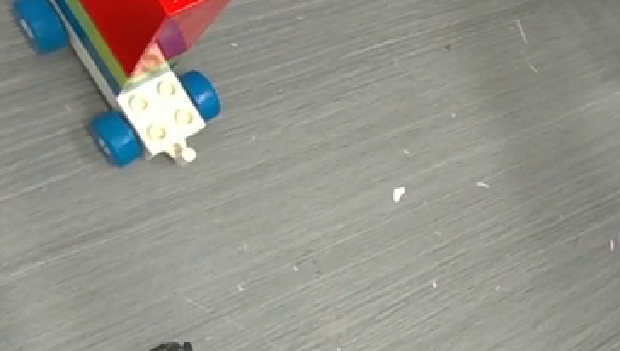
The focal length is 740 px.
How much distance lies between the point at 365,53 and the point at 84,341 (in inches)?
9.22

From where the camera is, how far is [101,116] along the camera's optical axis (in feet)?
1.278

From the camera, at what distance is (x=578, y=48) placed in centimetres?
53.7

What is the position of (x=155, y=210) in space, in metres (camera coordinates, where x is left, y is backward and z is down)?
(0.081, -0.412, 0.020)

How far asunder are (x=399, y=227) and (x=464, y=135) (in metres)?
0.080

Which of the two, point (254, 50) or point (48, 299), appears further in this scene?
point (254, 50)

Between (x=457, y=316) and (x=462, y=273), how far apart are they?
0.029m

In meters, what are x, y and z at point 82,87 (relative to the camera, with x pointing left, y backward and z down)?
(0.114, -0.407, -0.043)

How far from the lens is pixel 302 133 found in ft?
1.472

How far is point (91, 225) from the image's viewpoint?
0.399m

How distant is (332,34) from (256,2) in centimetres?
4.9

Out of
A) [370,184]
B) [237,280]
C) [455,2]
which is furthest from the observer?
[455,2]

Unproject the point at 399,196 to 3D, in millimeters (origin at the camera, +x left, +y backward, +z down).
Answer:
(-58, -467, 14)

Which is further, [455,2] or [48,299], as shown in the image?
[455,2]

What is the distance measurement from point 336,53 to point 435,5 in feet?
0.268

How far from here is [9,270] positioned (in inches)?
15.08

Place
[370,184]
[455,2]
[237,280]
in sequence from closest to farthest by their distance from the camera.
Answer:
[237,280]
[370,184]
[455,2]

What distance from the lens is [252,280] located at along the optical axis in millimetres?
427

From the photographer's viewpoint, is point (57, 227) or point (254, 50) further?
point (254, 50)

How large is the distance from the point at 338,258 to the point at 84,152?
151mm

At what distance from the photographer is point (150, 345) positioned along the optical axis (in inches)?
15.82

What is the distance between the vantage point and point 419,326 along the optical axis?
462mm

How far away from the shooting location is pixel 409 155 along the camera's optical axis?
0.474 metres
